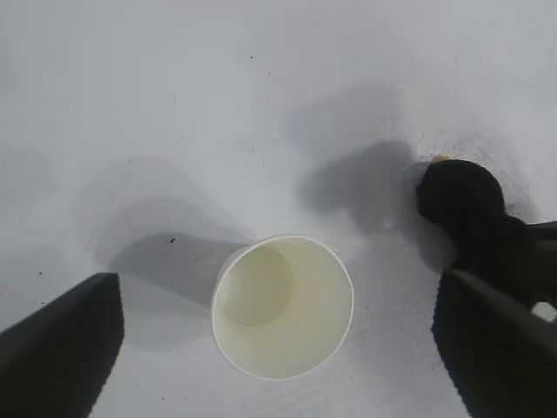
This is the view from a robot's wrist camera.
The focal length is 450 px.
Comparing the spot at pixel (x=126, y=343) and the spot at pixel (x=459, y=313), the more distant object is the spot at pixel (x=126, y=343).
The distance from the camera to the spot at pixel (x=35, y=133) is 0.266 meters.
The spot at pixel (x=10, y=296) has a depth from the camera of 0.257 meters.
The camera sees the spot at pixel (x=45, y=209) at a depth of 0.265 meters.
The spot at pixel (x=265, y=104) lies at roughly 0.306 meters from the camera.
